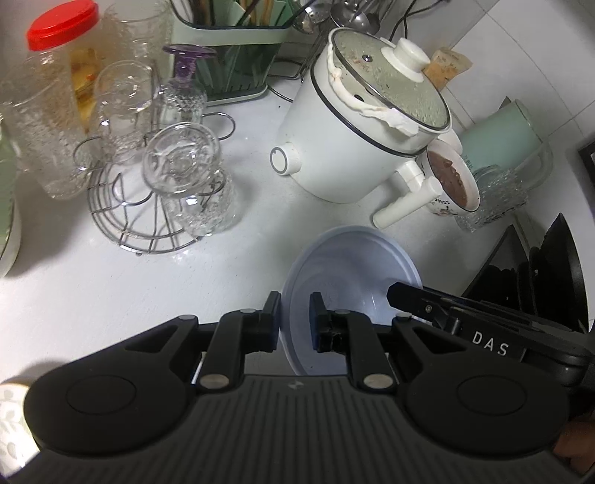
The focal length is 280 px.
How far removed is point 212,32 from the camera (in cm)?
24.4

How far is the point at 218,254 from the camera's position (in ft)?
0.974

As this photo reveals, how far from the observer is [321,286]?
19.3 centimetres

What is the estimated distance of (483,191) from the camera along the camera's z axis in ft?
1.483

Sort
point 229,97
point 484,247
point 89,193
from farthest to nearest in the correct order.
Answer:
point 484,247, point 229,97, point 89,193

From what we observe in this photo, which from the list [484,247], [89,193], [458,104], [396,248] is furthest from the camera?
[458,104]

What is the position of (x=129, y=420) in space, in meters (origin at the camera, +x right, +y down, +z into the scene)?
(-0.035, 0.039, 0.041)

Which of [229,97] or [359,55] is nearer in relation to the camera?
[359,55]

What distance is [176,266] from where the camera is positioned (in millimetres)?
272

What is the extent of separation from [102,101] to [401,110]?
0.272 metres

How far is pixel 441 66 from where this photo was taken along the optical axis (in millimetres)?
635

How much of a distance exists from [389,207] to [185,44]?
323 mm

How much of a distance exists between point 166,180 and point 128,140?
109 mm

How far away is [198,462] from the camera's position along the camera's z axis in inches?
1.36

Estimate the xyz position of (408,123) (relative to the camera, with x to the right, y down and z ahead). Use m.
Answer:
(0.102, -0.100, 0.226)

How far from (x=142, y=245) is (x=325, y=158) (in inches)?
8.83

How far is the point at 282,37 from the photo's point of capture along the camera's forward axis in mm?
305

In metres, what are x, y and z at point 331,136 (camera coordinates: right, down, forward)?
(0.037, -0.103, 0.283)

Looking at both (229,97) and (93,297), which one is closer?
(93,297)

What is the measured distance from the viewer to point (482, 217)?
0.470 metres

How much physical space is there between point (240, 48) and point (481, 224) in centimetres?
53.7

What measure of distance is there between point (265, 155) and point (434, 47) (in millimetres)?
678

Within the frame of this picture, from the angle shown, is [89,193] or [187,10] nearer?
[187,10]
